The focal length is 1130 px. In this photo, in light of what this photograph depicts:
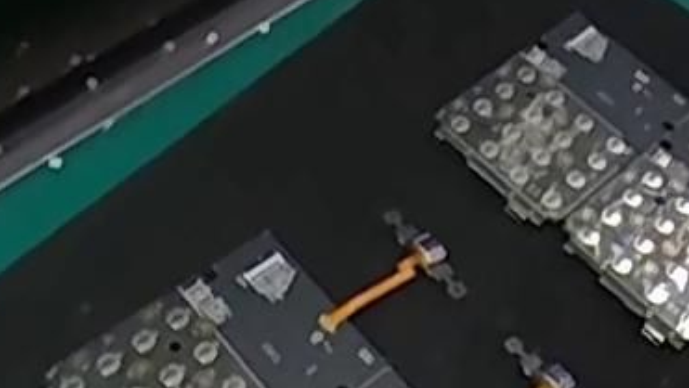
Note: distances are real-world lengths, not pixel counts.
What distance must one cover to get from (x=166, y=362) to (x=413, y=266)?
0.254 ft

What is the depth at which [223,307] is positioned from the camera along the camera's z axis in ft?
1.054

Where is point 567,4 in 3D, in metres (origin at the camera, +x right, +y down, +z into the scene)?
(0.080, -0.068, 0.402)

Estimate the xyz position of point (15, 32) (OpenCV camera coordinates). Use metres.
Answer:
(-0.110, -0.054, 0.384)

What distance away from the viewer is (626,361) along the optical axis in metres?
0.330

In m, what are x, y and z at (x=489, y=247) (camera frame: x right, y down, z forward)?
(0.044, 0.017, 0.346)

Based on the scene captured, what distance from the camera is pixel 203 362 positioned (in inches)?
12.26

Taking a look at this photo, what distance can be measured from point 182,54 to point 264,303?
0.107 metres

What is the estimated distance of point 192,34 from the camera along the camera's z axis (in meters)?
0.392

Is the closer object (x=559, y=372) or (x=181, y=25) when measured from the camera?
(x=559, y=372)

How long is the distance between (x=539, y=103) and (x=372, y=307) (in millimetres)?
96

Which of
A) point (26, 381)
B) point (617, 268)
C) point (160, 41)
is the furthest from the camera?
point (160, 41)

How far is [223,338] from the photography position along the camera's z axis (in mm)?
317

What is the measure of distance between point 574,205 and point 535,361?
5.5 centimetres

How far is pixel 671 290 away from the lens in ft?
1.111

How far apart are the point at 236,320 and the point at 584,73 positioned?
0.149 meters

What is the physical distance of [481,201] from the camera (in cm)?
35.6

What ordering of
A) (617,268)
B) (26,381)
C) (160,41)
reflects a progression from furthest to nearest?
(160,41)
(617,268)
(26,381)

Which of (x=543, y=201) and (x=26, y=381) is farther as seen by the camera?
(x=543, y=201)

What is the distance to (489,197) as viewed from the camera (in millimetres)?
356

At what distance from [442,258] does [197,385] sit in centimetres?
8.2

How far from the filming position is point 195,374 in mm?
310

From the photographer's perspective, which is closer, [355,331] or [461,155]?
[355,331]
